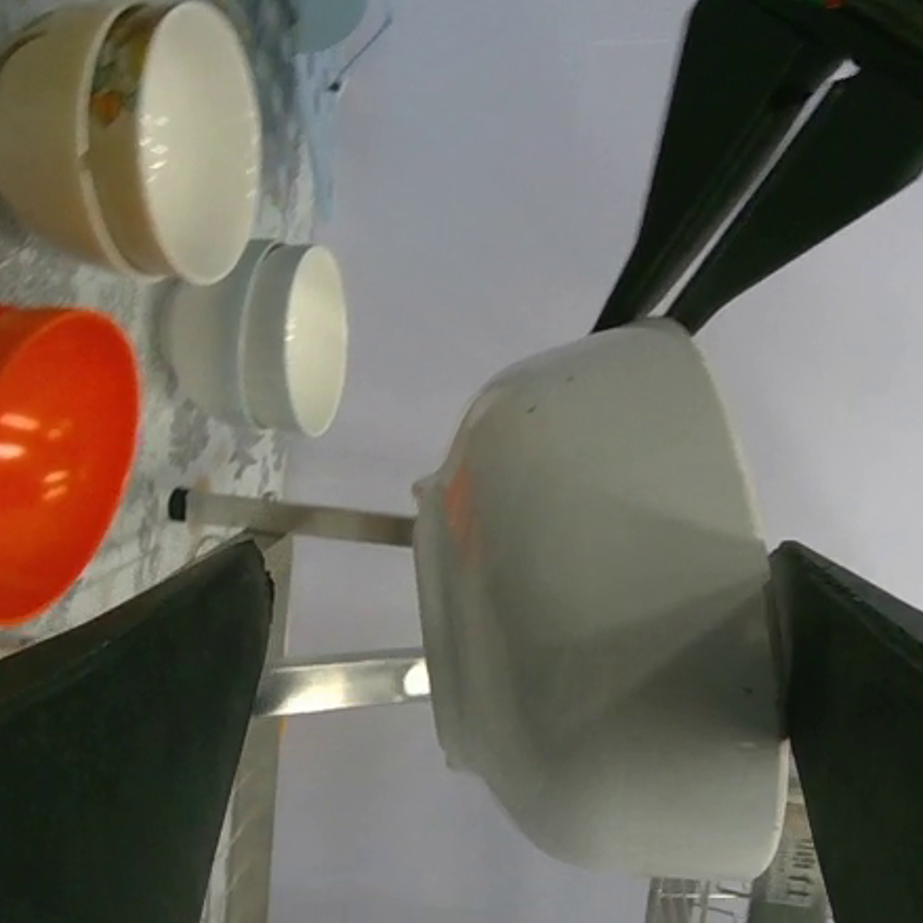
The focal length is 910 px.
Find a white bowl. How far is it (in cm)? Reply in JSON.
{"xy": [589, 549], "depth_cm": 13.3}
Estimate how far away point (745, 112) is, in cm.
17.3
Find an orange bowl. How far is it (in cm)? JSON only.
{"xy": [13, 459], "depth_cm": 32.8}
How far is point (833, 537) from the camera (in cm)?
78.9
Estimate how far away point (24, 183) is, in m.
0.35
